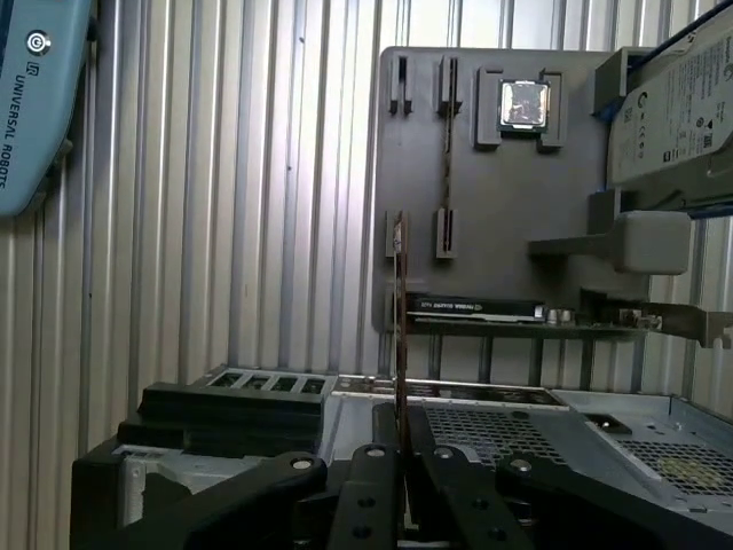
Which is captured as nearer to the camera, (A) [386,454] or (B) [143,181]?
(A) [386,454]

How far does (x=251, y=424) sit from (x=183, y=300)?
0.577 feet

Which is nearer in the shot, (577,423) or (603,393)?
(577,423)

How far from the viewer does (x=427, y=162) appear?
338 mm

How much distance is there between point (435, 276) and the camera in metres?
0.34

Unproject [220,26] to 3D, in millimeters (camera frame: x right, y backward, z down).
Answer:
(-113, -344, -194)

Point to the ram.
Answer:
(399, 308)

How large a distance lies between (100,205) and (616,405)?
1.398 feet

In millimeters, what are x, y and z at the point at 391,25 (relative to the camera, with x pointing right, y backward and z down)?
(18, -342, -193)

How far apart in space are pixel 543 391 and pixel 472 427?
10.8 cm

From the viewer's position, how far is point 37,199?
0.33 meters

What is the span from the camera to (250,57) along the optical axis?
345 mm

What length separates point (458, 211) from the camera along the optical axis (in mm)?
339

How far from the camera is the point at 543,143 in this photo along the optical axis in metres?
0.33

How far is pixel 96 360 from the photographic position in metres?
0.35

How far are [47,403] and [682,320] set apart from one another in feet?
1.47

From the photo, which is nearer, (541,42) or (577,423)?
(577,423)

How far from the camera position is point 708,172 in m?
0.23
